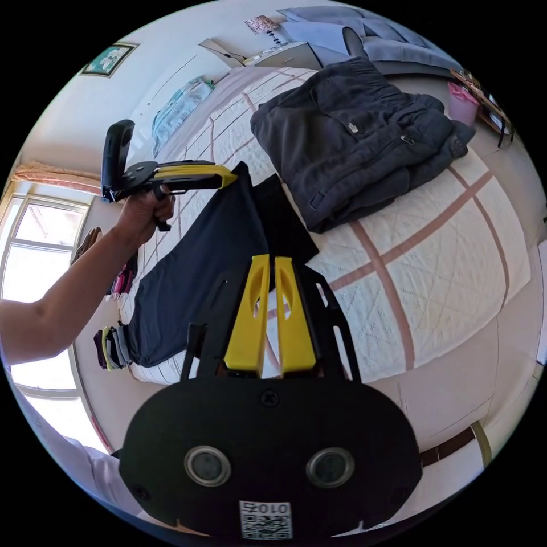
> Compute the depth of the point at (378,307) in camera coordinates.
7 in
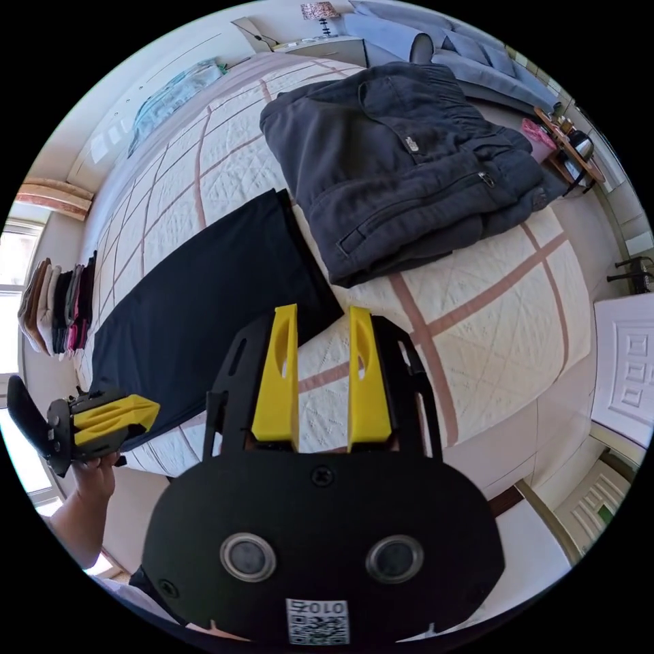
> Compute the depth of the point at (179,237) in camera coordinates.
10 in
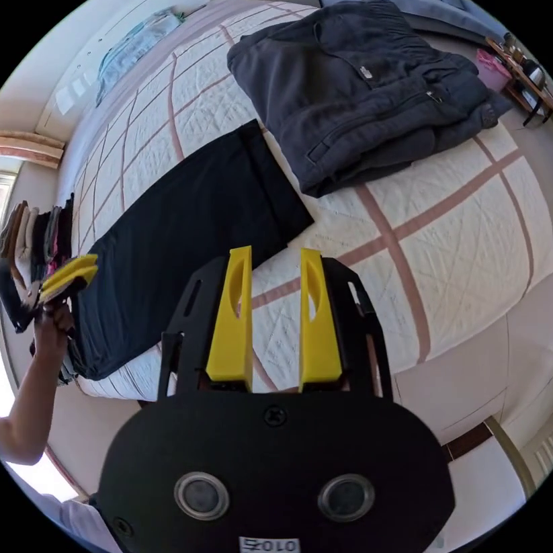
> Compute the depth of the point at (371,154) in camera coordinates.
5 in
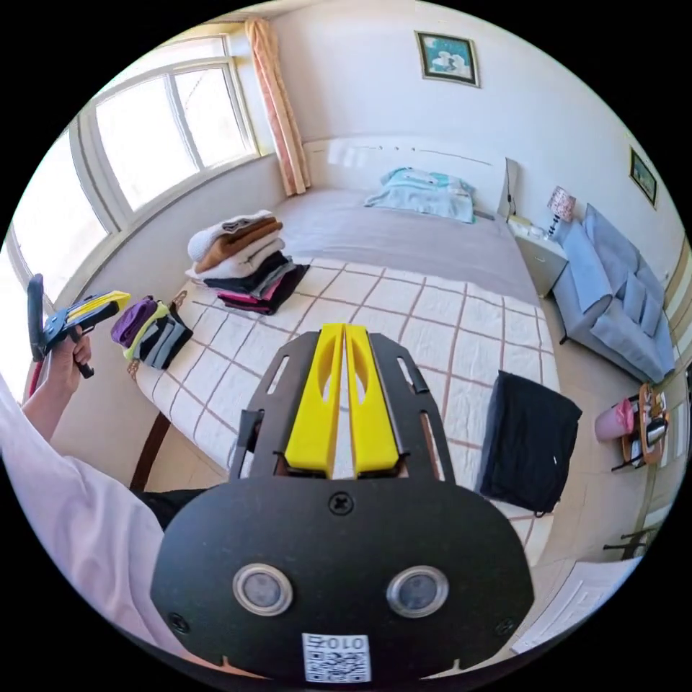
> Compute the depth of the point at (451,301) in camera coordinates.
31 in
